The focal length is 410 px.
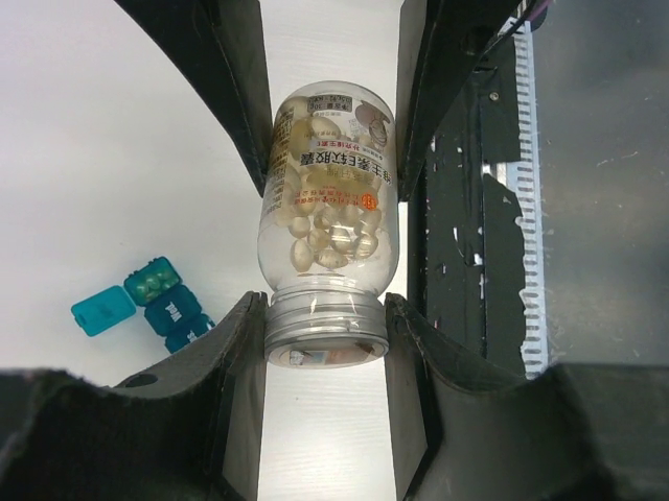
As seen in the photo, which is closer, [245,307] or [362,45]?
[245,307]

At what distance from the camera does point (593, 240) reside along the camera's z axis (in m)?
0.431

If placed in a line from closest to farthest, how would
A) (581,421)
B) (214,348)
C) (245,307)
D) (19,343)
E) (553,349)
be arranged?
(581,421), (214,348), (245,307), (19,343), (553,349)

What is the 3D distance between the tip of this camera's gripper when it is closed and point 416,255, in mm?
262

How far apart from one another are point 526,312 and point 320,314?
0.348 meters

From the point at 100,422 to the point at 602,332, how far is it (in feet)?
1.582

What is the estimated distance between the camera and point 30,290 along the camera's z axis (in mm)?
329

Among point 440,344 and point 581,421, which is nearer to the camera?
point 581,421

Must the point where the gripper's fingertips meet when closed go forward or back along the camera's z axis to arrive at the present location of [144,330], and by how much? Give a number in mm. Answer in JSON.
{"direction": "forward", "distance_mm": 191}

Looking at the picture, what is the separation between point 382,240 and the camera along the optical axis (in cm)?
13.3

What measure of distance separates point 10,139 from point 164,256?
0.161 metres

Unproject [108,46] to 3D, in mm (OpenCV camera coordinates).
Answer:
(-207, -188, 370)

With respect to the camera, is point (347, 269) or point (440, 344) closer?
point (440, 344)

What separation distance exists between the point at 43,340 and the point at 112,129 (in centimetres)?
18.6

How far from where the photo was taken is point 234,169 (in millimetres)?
375

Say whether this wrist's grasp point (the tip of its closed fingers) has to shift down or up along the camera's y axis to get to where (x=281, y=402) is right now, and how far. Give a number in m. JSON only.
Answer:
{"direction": "down", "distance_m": 0.111}

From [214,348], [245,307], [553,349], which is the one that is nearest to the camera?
[214,348]

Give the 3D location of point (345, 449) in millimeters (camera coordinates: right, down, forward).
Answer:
(9, 172, 356)

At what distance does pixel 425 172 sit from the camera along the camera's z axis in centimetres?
41.0

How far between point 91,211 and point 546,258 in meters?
0.431

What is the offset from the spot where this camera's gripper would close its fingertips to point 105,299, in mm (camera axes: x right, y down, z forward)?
(-174, 17, 164)

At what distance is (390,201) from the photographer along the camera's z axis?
143 mm

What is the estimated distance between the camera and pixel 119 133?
0.360m

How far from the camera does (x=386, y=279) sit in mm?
134

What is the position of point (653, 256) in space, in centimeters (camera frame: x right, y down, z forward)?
(34.7, 0.4, 44.2)

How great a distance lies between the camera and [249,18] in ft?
0.434

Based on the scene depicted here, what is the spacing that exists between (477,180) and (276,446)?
1.037 ft
